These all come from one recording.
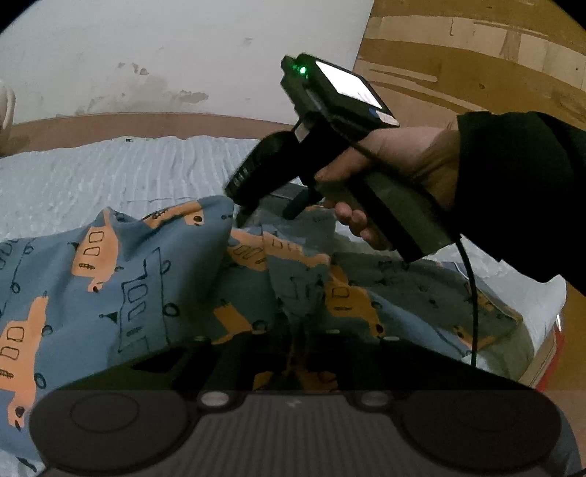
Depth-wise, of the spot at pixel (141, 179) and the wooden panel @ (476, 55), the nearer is the spot at pixel (141, 179).
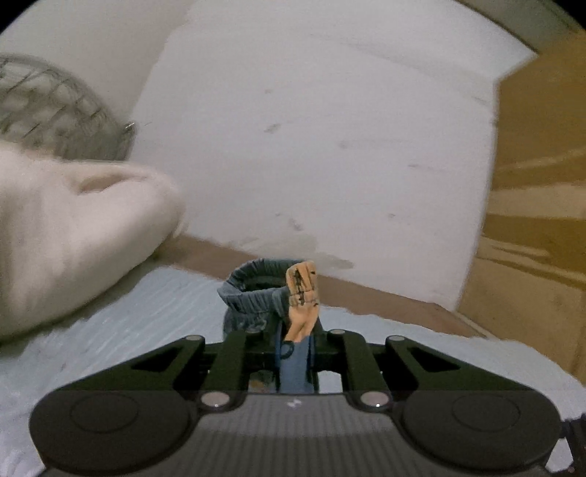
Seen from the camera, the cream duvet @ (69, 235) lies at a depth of two hundred fifty-five millimetres.
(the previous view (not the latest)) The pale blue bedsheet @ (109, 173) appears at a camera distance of three hundred forty-one millimetres.
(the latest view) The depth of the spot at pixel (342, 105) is one thousand three hundred eighty-seven millimetres.
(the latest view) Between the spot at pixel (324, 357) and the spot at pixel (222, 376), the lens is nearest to the spot at pixel (222, 376).
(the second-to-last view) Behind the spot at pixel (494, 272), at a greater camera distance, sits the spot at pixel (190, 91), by seven hundred twenty-three millimetres.
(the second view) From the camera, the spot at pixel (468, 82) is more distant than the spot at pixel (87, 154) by two hundred twenty millimetres.
